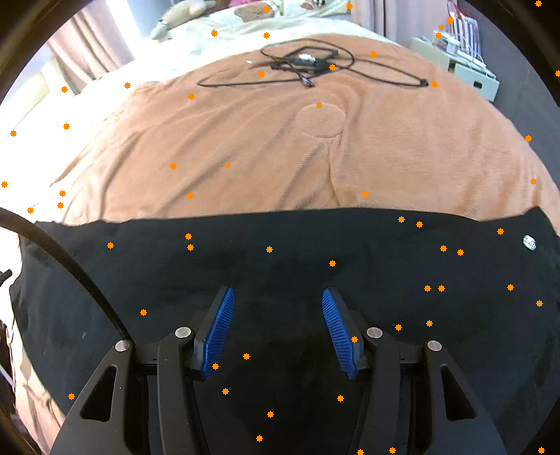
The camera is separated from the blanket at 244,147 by 8.7 inches.
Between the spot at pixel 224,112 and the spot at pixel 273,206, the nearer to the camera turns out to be the spot at pixel 273,206.
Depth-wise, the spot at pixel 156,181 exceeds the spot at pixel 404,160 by 1.7 inches.
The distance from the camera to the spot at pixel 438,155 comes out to 7.1 inches.
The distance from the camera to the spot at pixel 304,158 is 7.9 inches.
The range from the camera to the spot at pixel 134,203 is 8.7 inches.
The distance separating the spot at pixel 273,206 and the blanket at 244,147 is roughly 3.3 inches.
